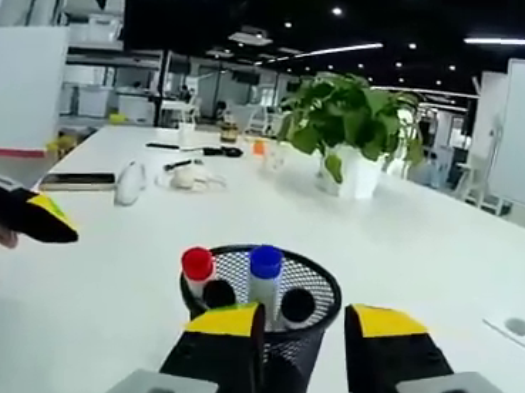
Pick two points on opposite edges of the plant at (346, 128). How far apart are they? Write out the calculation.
Physical span ≈ 33.3 cm
Edge pixels: (280, 128), (417, 128)
Apparent span = 417 − 280 = 137 px
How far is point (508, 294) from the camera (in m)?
0.345
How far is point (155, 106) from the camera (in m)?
1.712
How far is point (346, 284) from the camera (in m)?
0.350
